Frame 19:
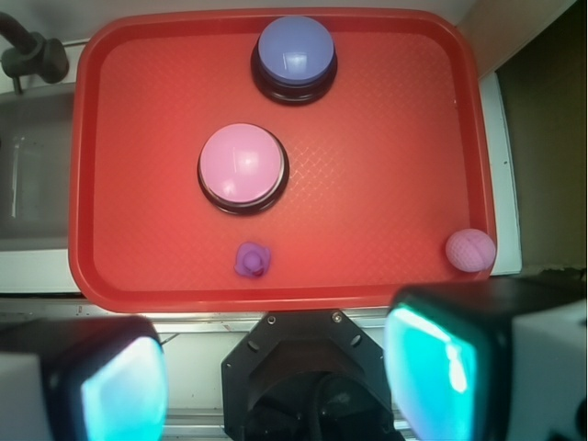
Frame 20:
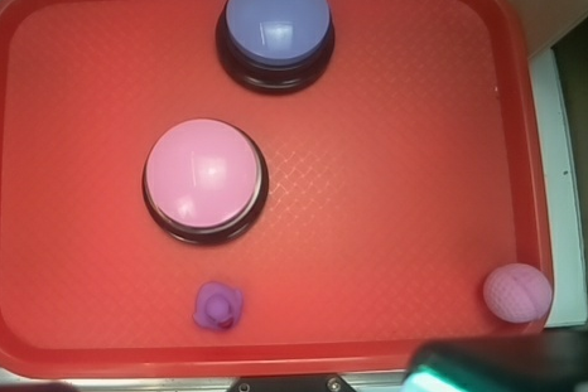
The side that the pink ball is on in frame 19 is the right.
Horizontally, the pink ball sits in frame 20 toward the right.
